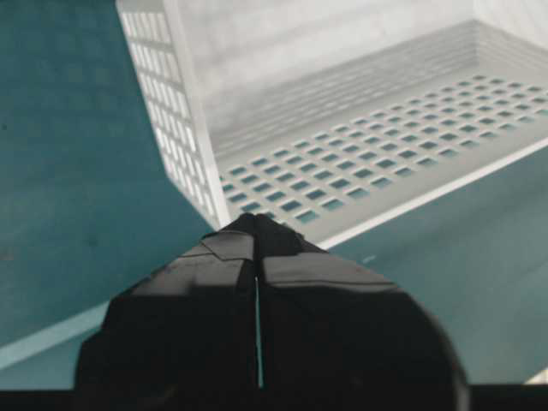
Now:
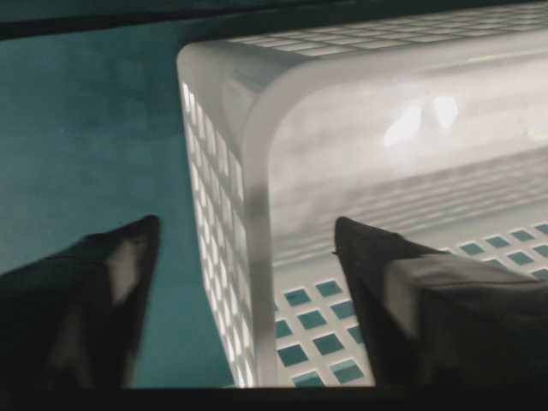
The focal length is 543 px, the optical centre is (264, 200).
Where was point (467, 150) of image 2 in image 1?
[343, 51]
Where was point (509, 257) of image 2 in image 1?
[388, 119]
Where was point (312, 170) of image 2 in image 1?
[230, 76]
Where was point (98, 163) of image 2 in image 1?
[72, 84]
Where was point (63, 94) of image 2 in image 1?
[41, 34]
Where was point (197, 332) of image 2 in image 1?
[168, 217]
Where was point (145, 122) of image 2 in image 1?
[102, 50]
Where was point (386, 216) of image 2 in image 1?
[293, 108]
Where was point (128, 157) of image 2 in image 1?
[93, 78]
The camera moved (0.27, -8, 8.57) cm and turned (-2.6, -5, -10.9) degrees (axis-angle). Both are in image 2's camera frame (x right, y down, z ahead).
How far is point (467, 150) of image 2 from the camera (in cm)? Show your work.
In image 1: (343, 51)
Lens distortion: small
Without the rotation = (343, 51) rotated by (2.6, 5, 10.9) degrees = (423, 44)
Parallax in y = 44 - 150 = -106 px
Pixels from centre = 44 - 200 = -156 px
Depth = (focal length · move down - pixels from centre · move ahead) / parallax = (543 · (-8) - (-156) · 8.57) / (-106) = (-4344 - (-1336.92)) / (-106) = -3007.08 / (-106) = 28.4 cm
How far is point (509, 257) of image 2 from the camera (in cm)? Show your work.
In image 1: (388, 119)
Lens distortion: small
Without the rotation = (388, 119) rotated by (2.6, 5, 10.9) degrees = (456, 122)
Parallax in y = 122 - 257 = -135 px
Pixels from centre = 122 - 200 = -78 px
Depth = (focal length · move down - pixels from centre · move ahead) / parallax = (543 · (-8) - (-78) · 8.57) / (-135) = (-4344 - (-668.46)) / (-135) = -3675.54 / (-135) = 27.2 cm
